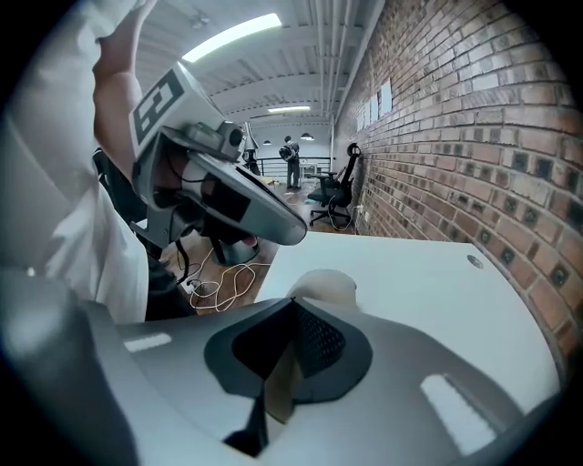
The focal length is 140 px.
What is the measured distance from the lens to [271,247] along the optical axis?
1575 millimetres

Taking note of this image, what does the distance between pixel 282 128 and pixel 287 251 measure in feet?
16.618

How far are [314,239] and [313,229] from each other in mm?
1623

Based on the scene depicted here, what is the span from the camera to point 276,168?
418.2cm

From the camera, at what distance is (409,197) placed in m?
0.648

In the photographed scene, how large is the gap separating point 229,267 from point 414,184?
5.249ft

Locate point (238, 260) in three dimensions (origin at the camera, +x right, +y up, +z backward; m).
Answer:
(-0.575, -0.295, -1.349)

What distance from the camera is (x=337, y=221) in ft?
6.864

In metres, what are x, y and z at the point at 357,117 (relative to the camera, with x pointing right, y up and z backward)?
(0.925, 1.669, -1.562)

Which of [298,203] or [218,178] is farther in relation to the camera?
[298,203]

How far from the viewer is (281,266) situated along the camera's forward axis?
0.246m

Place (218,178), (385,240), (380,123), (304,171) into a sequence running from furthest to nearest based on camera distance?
(304,171)
(380,123)
(385,240)
(218,178)

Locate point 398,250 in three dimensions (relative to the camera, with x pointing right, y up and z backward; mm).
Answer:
(237, -42, -268)

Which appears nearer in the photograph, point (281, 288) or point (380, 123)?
point (281, 288)

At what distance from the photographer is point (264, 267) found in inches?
51.08

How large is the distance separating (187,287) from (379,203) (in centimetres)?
187.8

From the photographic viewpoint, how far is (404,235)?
697 millimetres

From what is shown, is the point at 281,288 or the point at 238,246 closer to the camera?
the point at 281,288

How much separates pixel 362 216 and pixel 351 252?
146.2 centimetres

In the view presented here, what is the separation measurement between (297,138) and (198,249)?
173.11 inches

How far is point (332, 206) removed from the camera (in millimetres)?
1917

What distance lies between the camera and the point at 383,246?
0.286 metres

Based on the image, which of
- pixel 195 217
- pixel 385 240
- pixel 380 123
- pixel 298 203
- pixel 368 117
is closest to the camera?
pixel 195 217
